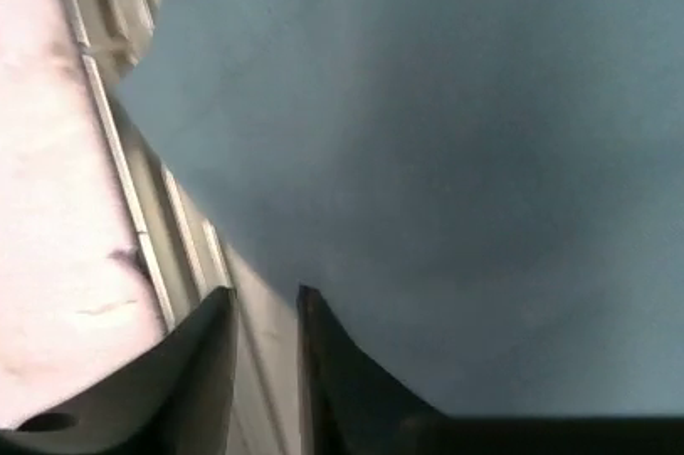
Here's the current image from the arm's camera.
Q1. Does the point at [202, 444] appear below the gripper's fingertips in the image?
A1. Yes.

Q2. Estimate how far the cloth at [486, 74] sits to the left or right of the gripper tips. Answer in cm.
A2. Right by 5.0 cm.

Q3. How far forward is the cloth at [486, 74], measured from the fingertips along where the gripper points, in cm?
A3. 4.0 cm.

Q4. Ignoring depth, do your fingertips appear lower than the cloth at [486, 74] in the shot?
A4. Yes.

